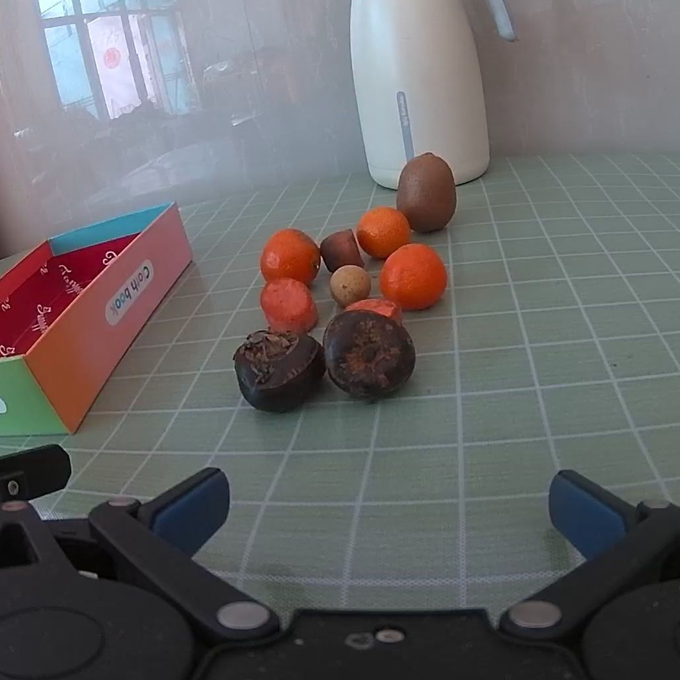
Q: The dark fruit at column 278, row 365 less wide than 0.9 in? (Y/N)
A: N.
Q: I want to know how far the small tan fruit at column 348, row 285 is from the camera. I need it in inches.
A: 11.5 in.
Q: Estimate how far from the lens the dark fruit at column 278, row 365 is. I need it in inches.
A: About 8.8 in.
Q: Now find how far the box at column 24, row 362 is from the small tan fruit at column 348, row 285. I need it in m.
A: Somewhere around 0.193 m.
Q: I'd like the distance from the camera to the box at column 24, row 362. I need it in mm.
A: The camera is 208 mm from the box at column 24, row 362.
